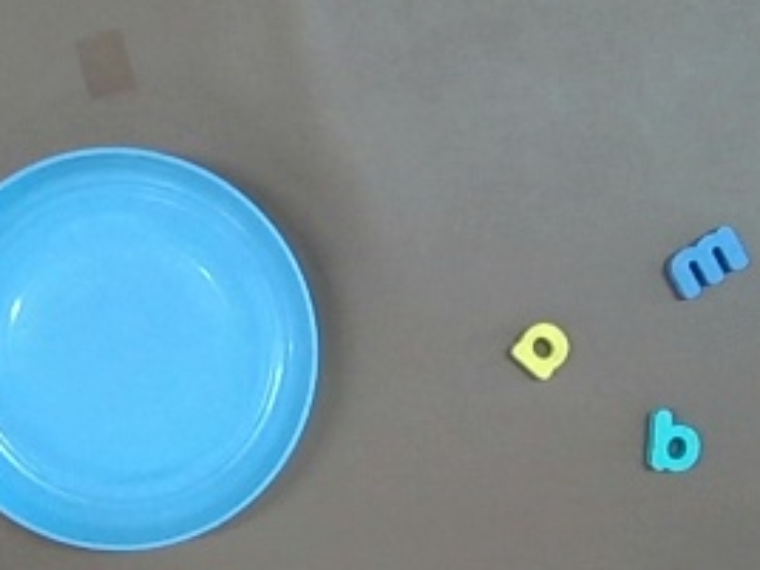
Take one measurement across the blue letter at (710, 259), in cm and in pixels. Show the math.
Real size ≈ 4.0 cm
Opposite edges: (672, 282), (740, 242)
Apparent size = √((740 - 672)² + (282 - 242)²) = 79 px
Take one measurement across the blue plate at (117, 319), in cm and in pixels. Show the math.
Real size ≈ 19.9 cm
Opposite edges: (116, 148), (116, 548)
Apparent size = 548 - 148 = 400 px
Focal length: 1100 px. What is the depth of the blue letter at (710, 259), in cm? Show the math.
Depth = focal length × real size / apparent size = 1100 × 4.0 / 79 = 55.7 cm
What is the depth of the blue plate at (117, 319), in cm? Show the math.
Depth = focal length × real size / apparent size = 1100 × 19.9 / 400 = 54.7 cm
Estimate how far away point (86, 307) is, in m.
0.56
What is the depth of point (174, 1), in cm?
54.0
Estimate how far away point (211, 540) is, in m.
0.58
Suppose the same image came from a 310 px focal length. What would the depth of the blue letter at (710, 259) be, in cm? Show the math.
Depth = focal length × real size / apparent size = 310 × 4.0 / 79 = 15.7 cm
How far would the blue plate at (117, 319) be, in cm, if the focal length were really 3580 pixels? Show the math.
Depth = focal length × real size / apparent size = 3580 × 19.9 / 400 = 178.1 cm
